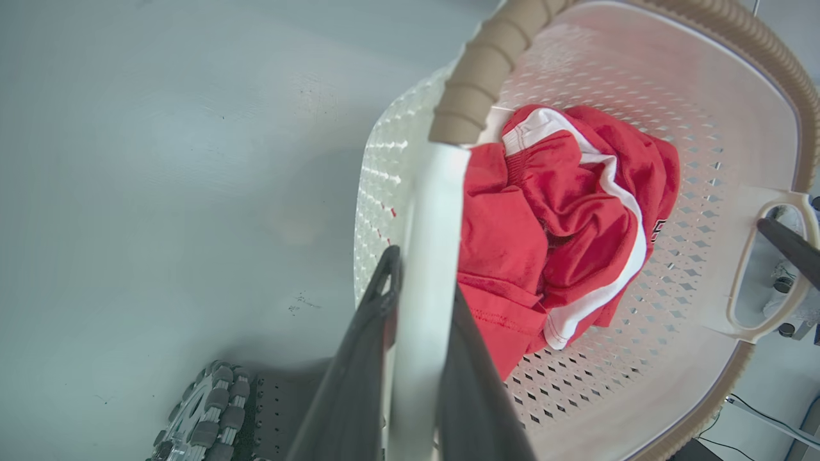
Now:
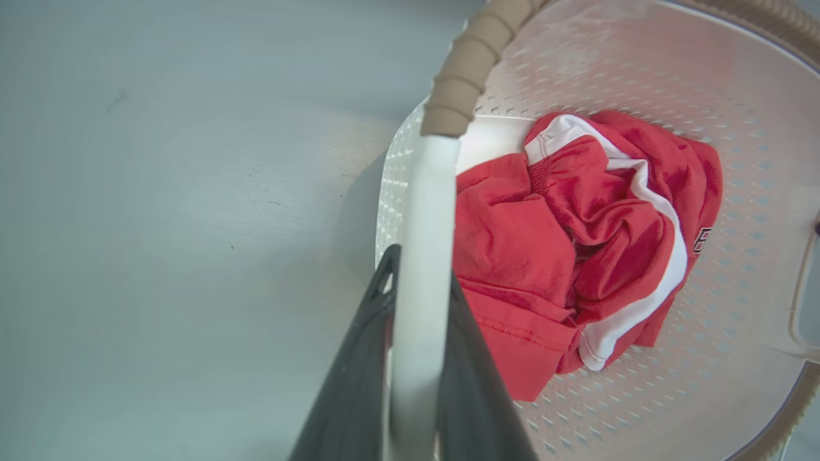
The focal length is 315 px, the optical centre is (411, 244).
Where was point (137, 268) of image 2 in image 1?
[144, 180]
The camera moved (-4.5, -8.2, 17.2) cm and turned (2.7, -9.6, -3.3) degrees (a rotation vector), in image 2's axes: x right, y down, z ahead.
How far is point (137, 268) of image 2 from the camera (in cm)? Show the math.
Match in image 1: (144, 180)
Lens distortion: too large to triangulate
Estimated depth ~ 19.5 cm
